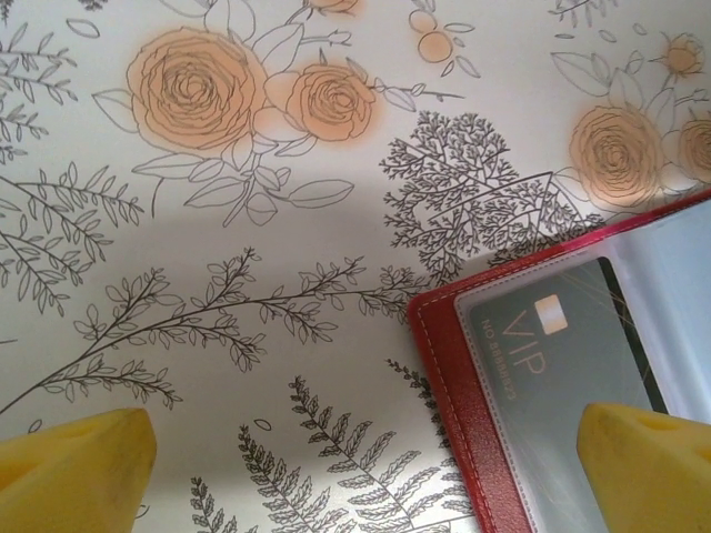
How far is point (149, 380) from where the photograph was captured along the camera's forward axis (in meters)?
0.118

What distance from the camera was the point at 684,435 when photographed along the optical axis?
0.073m

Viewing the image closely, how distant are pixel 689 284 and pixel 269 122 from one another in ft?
0.516

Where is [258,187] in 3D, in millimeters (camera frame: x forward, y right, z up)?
(131, -30, 24)

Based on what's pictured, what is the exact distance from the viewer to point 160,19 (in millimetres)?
131

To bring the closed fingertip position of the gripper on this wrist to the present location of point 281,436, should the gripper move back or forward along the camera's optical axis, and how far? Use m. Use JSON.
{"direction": "forward", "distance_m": 0.030}

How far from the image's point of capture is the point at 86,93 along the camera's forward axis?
0.407 ft

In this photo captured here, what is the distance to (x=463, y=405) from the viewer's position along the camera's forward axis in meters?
0.127

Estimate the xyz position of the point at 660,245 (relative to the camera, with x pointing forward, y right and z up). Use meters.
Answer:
(0.153, 0.108, 0.008)

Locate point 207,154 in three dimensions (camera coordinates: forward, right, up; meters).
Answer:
(0.129, -0.045, 0.034)

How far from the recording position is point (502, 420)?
0.128 meters

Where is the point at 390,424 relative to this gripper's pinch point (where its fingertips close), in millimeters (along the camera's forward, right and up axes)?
(36, 8, -13)

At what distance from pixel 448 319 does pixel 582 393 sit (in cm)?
5.0

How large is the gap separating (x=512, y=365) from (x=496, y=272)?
2.9cm

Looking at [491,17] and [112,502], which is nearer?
[112,502]

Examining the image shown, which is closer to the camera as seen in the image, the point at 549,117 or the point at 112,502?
the point at 112,502

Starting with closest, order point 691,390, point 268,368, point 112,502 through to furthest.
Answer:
point 112,502 < point 268,368 < point 691,390

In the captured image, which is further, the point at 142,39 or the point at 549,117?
the point at 549,117

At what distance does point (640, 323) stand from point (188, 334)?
144mm

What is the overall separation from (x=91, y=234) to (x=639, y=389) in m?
0.173

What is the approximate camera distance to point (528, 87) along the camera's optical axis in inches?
6.06

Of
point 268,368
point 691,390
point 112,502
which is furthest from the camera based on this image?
point 691,390

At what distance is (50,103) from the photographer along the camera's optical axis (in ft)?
0.400

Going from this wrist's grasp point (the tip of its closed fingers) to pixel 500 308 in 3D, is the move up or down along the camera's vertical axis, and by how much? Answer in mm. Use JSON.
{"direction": "up", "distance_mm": 22}

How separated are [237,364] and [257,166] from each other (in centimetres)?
5.9

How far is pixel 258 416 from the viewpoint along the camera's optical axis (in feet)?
0.403

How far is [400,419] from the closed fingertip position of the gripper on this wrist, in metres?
0.040
